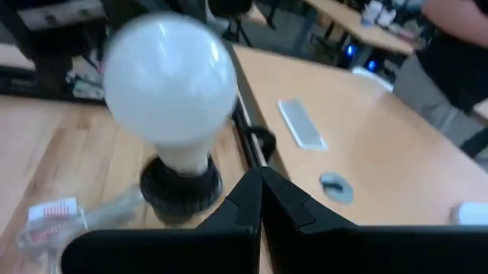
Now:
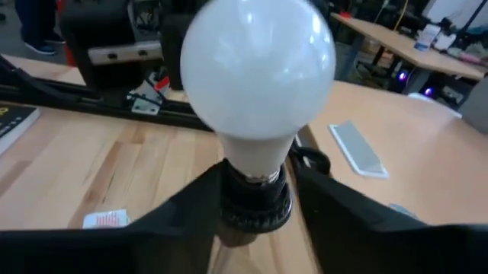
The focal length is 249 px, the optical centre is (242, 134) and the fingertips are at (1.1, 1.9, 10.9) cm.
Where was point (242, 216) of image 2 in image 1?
[176, 204]
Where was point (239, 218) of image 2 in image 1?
[173, 206]
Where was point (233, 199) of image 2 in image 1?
[167, 190]
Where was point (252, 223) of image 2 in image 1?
[184, 208]
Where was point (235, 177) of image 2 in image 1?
[167, 172]
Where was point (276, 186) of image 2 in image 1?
[206, 174]
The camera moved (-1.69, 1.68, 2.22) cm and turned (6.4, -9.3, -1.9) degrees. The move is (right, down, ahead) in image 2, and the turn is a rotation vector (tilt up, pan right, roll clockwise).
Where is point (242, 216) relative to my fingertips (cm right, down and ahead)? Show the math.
Same point in image 1: (176, 204)
Lens distortion: small
Corrected for the turn = (176, 204) rotated by (-6.4, 9.3, 1.9) degrees = (213, 231)
Shift in x = 213 - 242 = -29 px
Pixels from centre = 213 - 242 = -29 px
Depth = (focal length * move right - pixels from centre * move ahead) / shift = (249 * (-1.69) - (-29) * 2.22) / (-29) = (-420.81 - (-64.38)) / (-29) = -356.43 / (-29) = 12.3 cm
Right of the camera = (x - centre x) * depth / focal length = (242 - 242) * 12.3 / 249 = 0.0 cm
Down from the camera = (y - centre y) * depth / focal length = (216 - 134) * 12.3 / 249 = 4.1 cm
From the fingertips = (right, down, depth) - fingertips = (0.0, 4.1, 12.3) - (1.1, 1.9, 10.9) = (-1.1, 2.2, 1.4) cm
Would closing now pinch that exact spot? no
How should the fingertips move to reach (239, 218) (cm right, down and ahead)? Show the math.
Same point in image 1: (173, 206)
Lens distortion: small
Corrected for the turn = (173, 206) rotated by (-6.4, 9.3, 1.9) degrees = (210, 233)
Shift in x = 210 - 239 = -29 px
Pixels from centre = 210 - 242 = -32 px
Depth = (focal length * move right - pixels from centre * move ahead) / shift = (249 * (-1.69) - (-32) * 2.22) / (-29) = (-420.81 - (-71.04)) / (-29) = -349.77 / (-29) = 12.1 cm
Right of the camera = (x - centre x) * depth / focal length = (239 - 242) * 12.1 / 249 = -0.1 cm
Down from the camera = (y - centre y) * depth / focal length = (218 - 134) * 12.1 / 249 = 4.1 cm
From the fingertips = (right, down, depth) - fingertips = (-0.1, 4.1, 12.1) - (1.1, 1.9, 10.9) = (-1.2, 2.2, 1.2) cm
Would closing now pinch that exact spot? no
